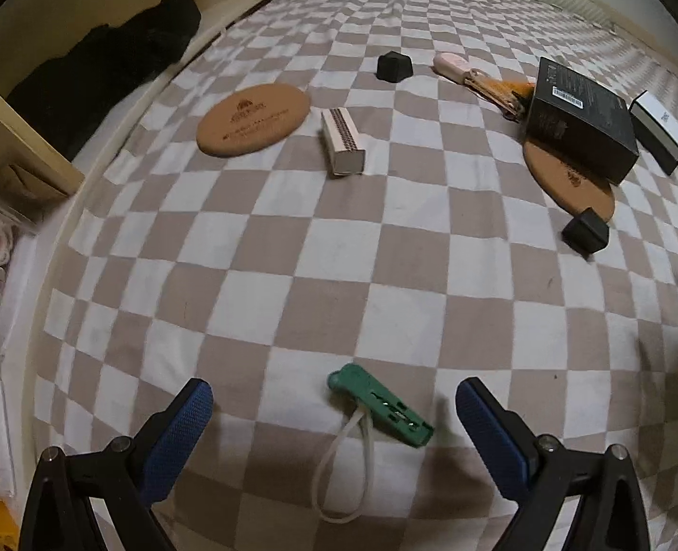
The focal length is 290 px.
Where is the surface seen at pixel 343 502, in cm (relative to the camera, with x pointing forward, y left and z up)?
(10.2, -0.3, -10.1)

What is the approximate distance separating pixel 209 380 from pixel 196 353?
0.017 meters

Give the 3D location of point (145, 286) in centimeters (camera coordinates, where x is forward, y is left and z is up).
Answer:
(15.8, 12.2, -0.5)

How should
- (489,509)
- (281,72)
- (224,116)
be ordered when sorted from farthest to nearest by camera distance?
1. (281,72)
2. (224,116)
3. (489,509)

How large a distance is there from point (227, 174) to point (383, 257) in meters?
0.125

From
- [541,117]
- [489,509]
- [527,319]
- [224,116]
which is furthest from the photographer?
[224,116]

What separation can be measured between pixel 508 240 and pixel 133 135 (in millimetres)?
346

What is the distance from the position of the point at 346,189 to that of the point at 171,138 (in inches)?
7.14

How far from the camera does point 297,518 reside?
99mm

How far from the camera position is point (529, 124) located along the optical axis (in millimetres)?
181

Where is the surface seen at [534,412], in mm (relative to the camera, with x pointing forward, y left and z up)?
(111, -99, -66)

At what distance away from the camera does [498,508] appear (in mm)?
92

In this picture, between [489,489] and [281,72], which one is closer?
[489,489]

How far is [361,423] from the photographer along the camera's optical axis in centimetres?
11.9

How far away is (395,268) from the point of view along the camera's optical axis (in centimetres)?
15.0

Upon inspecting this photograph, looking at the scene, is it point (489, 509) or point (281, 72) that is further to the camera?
point (281, 72)

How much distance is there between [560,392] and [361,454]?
0.110 meters

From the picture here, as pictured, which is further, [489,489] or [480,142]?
[480,142]

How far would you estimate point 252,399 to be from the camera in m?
0.126

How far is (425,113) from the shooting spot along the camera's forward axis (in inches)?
8.18

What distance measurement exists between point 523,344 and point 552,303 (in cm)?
3.4

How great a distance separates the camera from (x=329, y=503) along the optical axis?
0.103m

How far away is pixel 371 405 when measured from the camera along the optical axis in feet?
0.353
